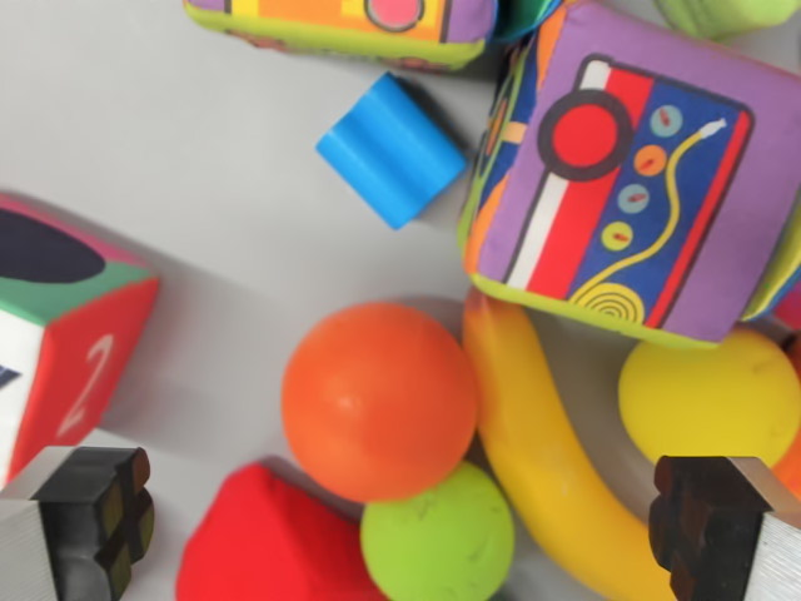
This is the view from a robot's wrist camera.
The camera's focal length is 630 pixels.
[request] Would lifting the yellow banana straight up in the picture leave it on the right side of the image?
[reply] yes
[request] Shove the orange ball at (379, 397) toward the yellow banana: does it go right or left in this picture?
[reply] right
